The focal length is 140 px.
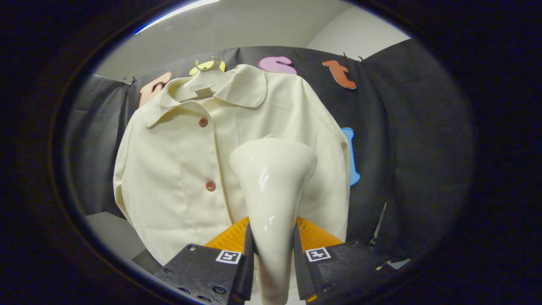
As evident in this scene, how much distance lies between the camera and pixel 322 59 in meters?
0.590

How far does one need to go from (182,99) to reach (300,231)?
10.24 inches

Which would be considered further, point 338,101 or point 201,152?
point 338,101

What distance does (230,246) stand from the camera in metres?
0.078

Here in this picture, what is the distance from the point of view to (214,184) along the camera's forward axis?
16.1 cm

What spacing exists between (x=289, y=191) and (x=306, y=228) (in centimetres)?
4.4

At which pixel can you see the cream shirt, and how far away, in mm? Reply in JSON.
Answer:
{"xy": [178, 169], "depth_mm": 156}

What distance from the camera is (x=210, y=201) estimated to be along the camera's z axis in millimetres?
157

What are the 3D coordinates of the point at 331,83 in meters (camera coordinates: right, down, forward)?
(0.294, -0.436, 0.569)

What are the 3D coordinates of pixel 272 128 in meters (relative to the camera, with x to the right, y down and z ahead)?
(-0.002, -0.046, 0.190)

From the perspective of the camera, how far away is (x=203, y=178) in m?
0.160

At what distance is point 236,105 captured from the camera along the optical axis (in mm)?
181

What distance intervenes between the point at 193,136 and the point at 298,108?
0.528 feet

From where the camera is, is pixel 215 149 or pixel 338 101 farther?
pixel 338 101

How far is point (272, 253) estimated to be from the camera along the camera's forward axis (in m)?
0.091

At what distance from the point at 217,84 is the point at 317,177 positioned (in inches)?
9.20

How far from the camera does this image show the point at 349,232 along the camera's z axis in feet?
1.685
